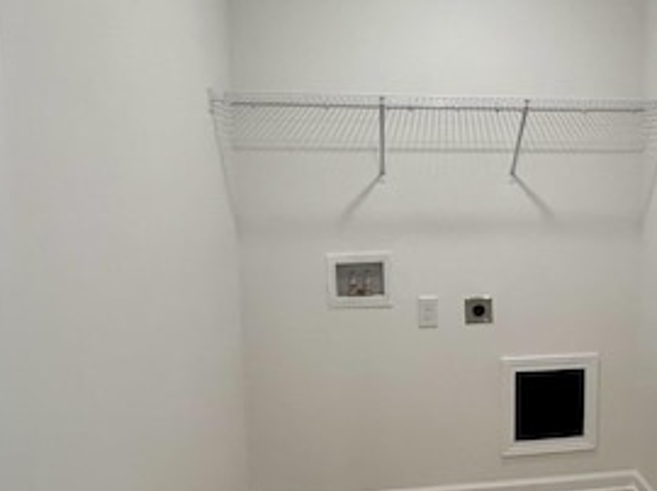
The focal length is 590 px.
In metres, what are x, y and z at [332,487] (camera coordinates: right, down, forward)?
(0.06, 0.97, 2.50)

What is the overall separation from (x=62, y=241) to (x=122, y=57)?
48cm

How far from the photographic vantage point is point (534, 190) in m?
2.25

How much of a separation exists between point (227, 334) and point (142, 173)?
83cm

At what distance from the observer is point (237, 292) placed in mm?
2385

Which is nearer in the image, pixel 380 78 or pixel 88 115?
pixel 88 115

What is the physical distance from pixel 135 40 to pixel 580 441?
84.6 inches

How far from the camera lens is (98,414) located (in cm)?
132

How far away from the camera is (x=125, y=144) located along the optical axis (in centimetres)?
146

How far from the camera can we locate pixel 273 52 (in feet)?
7.59

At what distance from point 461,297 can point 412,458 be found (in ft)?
2.28

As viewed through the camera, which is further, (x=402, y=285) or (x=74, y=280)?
(x=402, y=285)

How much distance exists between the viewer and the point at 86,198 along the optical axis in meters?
1.29

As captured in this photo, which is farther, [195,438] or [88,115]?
[195,438]

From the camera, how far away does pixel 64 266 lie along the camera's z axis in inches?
47.8

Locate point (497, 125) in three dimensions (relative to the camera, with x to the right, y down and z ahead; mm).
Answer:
(682, -476, 2233)

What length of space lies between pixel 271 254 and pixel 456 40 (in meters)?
1.08

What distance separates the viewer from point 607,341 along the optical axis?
90.3 inches

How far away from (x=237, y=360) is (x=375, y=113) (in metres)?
1.05

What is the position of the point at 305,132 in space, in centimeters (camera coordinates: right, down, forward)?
(-4, -43, 234)

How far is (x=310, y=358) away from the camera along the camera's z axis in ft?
8.04

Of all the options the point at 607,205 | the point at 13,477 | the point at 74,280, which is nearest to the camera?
the point at 13,477

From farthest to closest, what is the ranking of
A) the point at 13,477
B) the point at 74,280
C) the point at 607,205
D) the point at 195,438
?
1. the point at 607,205
2. the point at 195,438
3. the point at 74,280
4. the point at 13,477
